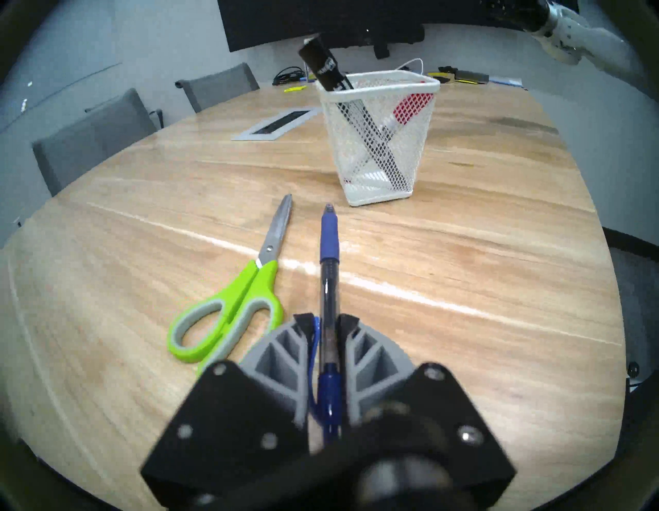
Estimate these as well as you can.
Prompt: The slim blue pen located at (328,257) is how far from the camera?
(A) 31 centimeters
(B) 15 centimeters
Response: B

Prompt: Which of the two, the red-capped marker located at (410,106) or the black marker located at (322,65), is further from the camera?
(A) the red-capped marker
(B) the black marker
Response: A

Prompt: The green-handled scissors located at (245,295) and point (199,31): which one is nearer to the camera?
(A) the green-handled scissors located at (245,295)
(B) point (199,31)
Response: A

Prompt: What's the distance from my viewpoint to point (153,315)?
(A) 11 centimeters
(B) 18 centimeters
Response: B

